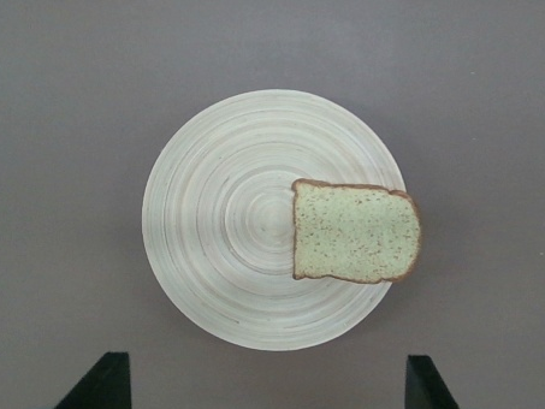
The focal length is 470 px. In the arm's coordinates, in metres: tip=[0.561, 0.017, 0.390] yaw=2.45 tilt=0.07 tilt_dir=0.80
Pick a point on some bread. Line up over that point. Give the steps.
Bread: at (359, 231)
Going straight down, the gripper lands at: (292, 190)
Error right in the picture ≈ 0.073 m
Error up in the picture ≈ -0.043 m
Picture right, in the arm's axes = (cos(yaw), sin(yaw)) = (cos(2.45), sin(2.45)) = (-0.770, 0.638)
Picture up, in the arm's axes = (-sin(yaw), cos(yaw)) = (-0.638, -0.770)
Move = error right × picture right + error up × picture up = 0.073 × (-0.770, 0.638) + (-0.043) × (-0.638, -0.770) = (-0.029, 0.080) m
Goal = tip + move = (0.561, 0.017) + (-0.029, 0.080) = (0.532, 0.097) m
Distance to move = √((-0.029)² + 0.080²) = 0.085 m
Lined up before the move (within 0.02 m)? 0.085 ≥ 0.02, so no
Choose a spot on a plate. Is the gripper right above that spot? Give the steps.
Plate: at (217, 218)
Going straight down, the gripper lands at: (292, 190)
Error right in the picture ≈ -0.090 m
Error up in the picture ≈ -0.033 m
Picture right, in the arm's axes = (cos(yaw), sin(yaw)) = (cos(2.45), sin(2.45)) = (-0.770, 0.638)
Picture up, in the arm's axes = (-sin(yaw), cos(yaw)) = (-0.638, -0.770)
Move = error right × picture right + error up × picture up = -0.090 × (-0.770, 0.638) + (-0.033) × (-0.638, -0.770) = (0.090, -0.032) m
Goal = tip + move = (0.561, 0.017) + (0.090, -0.032) = (0.651, -0.015) m
Distance to move = √(0.090² + (-0.032)²) = 0.096 m
Lined up (within 0.02 m)? 0.096 ≥ 0.02, so no
